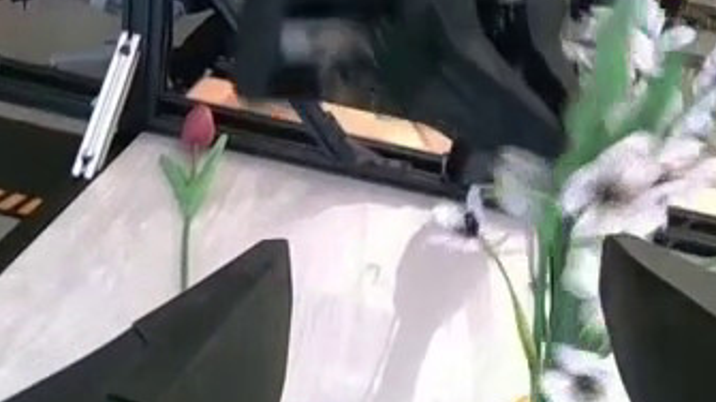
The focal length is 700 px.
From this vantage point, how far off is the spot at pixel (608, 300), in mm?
102 millimetres
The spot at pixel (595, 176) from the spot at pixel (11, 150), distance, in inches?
83.9 inches
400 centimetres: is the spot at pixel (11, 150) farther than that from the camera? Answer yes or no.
No
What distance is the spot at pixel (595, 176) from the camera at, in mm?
225 millimetres
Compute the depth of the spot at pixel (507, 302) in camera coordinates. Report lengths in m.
0.596 metres
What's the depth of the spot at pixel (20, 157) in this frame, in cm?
203.3 centimetres
